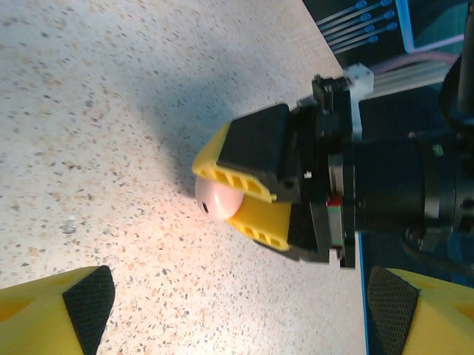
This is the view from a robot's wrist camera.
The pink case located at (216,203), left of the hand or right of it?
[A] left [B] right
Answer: A
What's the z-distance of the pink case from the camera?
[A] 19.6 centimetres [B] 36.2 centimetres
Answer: A
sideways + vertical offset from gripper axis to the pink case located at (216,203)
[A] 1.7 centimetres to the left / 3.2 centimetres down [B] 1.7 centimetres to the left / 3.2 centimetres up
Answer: A
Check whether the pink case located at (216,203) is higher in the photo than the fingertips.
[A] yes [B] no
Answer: A
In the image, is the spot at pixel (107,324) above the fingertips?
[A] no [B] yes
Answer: A
